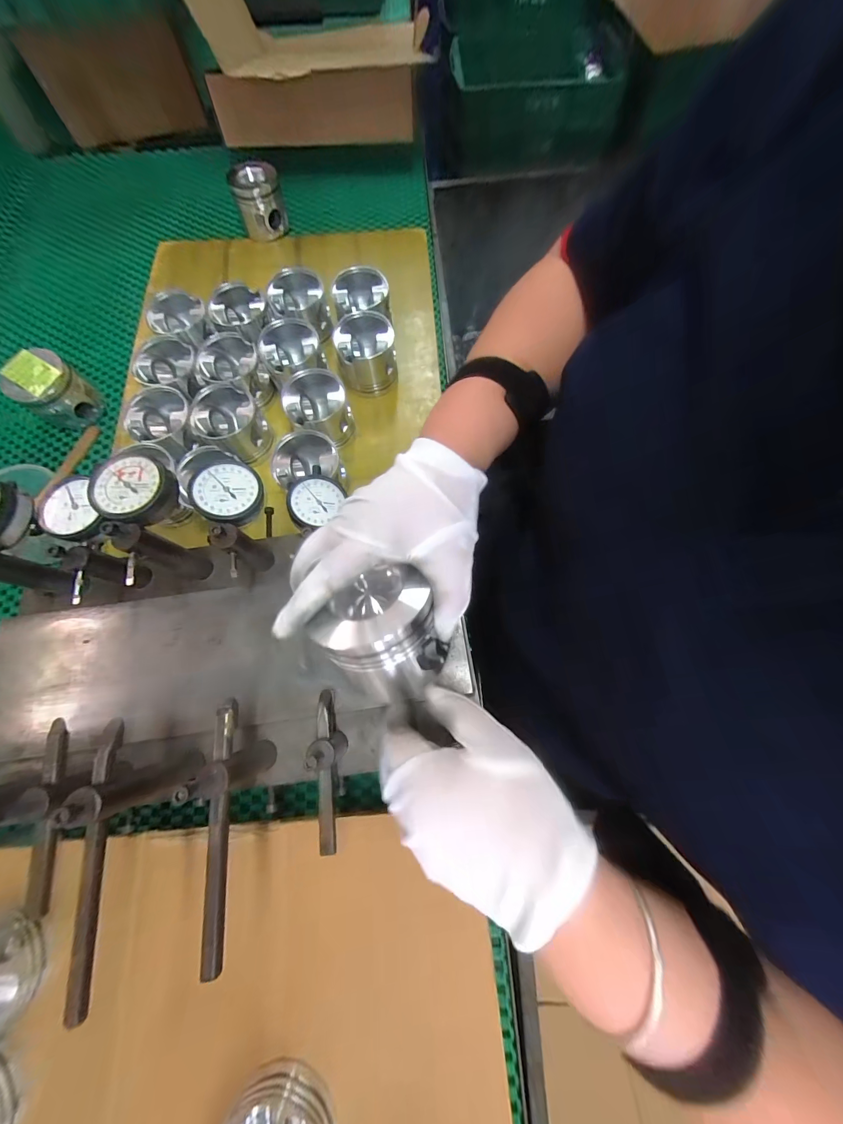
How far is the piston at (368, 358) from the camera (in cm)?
54.8
